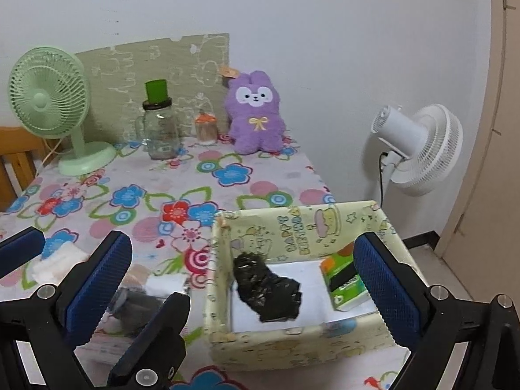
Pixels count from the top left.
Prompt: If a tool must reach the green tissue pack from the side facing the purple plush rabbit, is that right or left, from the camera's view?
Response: left

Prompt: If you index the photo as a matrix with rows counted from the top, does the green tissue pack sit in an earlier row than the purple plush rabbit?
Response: no

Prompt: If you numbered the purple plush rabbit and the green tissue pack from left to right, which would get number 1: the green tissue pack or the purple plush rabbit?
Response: the purple plush rabbit

